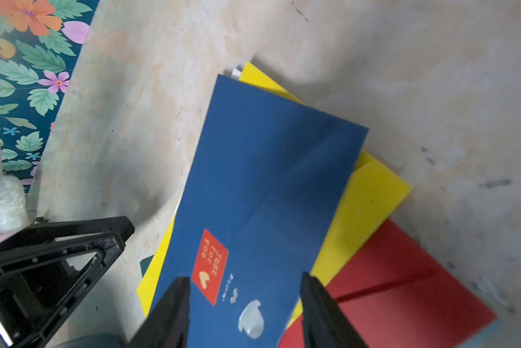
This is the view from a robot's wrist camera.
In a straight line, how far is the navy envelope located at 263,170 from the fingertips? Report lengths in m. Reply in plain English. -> The navy envelope located at 263,170 is located 0.053 m from the end effector's fingertips.
